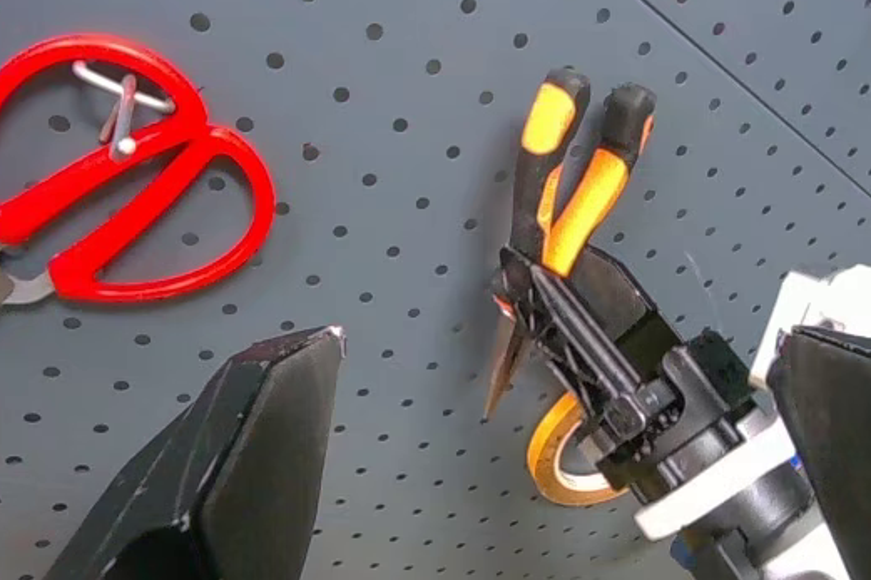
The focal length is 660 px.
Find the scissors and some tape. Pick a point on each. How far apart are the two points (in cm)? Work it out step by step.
Scissors: at (5, 223), depth ≈ 20.8 cm
Tape: at (564, 488), depth ≈ 39.3 cm
Offset in the image plane ≈ 23.9 cm
Depth offset = 39.3 − 20.8 = 18.5 cm
Distance = √(offset in the image plane² + depth offset²) = √(23.9² + 18.5²) = 30.2 cm
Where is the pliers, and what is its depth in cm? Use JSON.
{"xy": [549, 234], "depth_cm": 26.7}
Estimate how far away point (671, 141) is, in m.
0.294
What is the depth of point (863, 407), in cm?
8.4
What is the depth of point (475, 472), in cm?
37.4
